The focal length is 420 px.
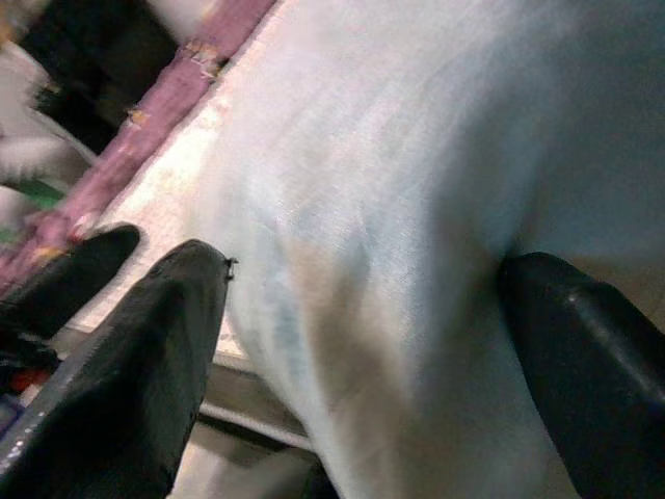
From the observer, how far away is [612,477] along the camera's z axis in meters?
0.064

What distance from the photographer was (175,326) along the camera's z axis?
6.9 cm

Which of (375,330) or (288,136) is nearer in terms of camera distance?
(375,330)

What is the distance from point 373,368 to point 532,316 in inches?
1.36

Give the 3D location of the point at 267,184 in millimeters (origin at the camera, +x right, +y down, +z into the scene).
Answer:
(-19, -18, 124)

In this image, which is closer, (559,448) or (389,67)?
(559,448)

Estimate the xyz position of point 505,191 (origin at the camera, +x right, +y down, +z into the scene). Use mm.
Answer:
(36, -11, 88)

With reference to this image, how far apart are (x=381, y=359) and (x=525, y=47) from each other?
0.072 m

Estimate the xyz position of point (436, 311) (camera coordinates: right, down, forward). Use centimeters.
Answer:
(2.2, 1.4, 8.7)

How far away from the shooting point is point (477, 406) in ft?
0.295

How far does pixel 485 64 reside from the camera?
87 millimetres

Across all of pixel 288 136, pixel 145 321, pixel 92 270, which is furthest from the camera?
pixel 92 270

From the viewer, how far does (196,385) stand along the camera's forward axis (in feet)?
0.260

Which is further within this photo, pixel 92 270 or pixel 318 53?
pixel 92 270

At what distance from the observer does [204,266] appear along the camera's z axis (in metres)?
0.088

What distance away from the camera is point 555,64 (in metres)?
0.087

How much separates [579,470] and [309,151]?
90 millimetres

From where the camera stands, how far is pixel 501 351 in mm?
91

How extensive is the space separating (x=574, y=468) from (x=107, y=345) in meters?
0.078

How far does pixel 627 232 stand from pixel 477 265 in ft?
0.118

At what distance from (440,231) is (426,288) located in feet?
0.039

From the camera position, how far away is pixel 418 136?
0.297ft

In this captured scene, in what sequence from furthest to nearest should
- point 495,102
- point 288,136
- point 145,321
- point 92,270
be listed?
point 92,270 → point 288,136 → point 495,102 → point 145,321
